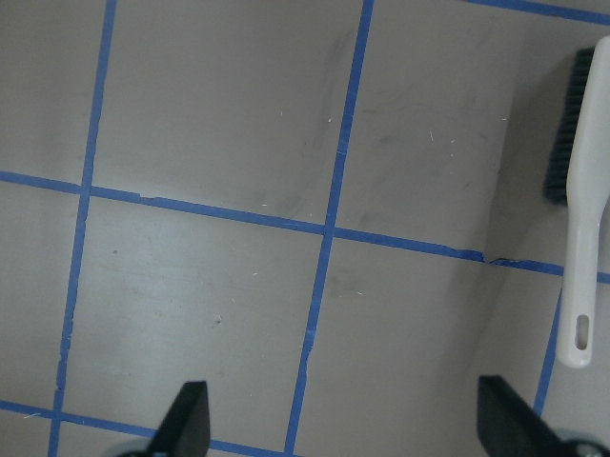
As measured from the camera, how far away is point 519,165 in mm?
422

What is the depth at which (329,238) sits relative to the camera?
434mm

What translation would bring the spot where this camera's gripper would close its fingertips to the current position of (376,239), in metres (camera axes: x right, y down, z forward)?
(0.057, -0.049, 0.272)

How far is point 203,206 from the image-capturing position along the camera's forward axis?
435 mm

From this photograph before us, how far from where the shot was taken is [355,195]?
0.430 meters

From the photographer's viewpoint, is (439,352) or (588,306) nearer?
(588,306)

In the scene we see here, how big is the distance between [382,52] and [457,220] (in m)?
0.175

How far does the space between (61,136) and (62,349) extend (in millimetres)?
216

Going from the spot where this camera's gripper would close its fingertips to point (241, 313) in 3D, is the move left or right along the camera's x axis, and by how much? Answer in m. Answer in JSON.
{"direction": "left", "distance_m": 0.077}

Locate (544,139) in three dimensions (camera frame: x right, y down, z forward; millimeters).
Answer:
(226, -86, 419)

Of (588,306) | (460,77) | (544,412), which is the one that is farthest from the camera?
(544,412)

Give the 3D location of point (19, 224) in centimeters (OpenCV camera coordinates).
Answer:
(-28.7, -0.6, 44.2)

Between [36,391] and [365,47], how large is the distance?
48.0cm

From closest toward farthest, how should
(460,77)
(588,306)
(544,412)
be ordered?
1. (588,306)
2. (460,77)
3. (544,412)

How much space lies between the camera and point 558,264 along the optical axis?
1.408 ft

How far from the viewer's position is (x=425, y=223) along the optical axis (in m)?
0.430

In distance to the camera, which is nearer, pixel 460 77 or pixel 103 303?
pixel 460 77

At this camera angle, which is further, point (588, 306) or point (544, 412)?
point (544, 412)

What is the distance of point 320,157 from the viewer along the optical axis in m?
0.427

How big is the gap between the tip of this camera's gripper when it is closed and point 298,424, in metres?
0.324

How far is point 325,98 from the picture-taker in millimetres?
422

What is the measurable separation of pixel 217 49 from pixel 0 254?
30.1 centimetres

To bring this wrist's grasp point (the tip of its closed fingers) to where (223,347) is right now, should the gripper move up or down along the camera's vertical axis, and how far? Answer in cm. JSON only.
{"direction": "down", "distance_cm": 6.1}

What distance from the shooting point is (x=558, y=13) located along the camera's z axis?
1.335 feet

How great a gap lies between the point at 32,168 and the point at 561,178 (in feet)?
1.685

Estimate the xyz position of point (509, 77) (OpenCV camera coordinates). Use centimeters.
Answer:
(19.1, -14.3, 41.4)

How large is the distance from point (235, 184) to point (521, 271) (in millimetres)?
292
